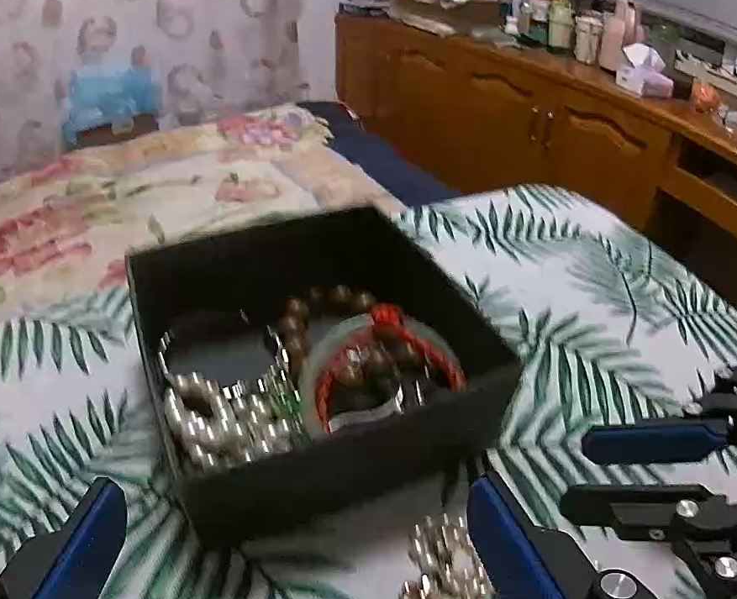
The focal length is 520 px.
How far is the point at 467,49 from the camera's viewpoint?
1.511 m

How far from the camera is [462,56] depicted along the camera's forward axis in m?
1.544

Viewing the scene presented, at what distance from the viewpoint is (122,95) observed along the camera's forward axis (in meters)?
1.672

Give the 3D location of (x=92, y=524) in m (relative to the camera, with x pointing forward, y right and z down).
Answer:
(0.085, -0.054, 0.044)

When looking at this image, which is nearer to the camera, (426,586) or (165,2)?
(426,586)

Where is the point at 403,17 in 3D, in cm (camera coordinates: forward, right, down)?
(173.3, 16.1, -105.7)

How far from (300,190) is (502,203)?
28.13 inches

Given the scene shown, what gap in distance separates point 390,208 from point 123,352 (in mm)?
808

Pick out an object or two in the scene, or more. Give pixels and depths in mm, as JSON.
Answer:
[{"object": "black box", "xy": [334, 456], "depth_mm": 159}]

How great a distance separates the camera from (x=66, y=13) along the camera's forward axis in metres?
1.442

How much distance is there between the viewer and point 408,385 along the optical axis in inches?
8.68

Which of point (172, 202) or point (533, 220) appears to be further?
point (172, 202)

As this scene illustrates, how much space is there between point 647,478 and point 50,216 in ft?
3.675

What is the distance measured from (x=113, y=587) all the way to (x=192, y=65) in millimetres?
2048

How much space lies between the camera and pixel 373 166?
1.183m

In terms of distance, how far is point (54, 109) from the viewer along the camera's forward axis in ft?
5.261

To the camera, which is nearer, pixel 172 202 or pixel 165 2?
pixel 172 202

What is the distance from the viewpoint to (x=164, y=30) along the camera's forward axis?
1688mm
